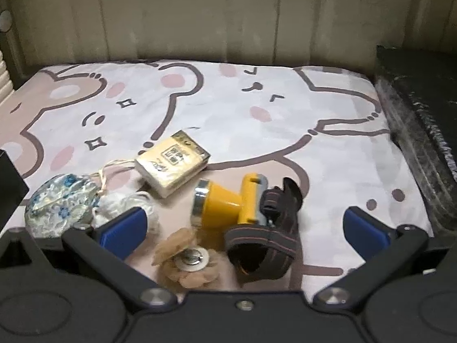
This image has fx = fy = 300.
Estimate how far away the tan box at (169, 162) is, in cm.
36.2
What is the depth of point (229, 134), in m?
0.419
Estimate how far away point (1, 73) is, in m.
0.477
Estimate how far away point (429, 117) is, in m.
0.356
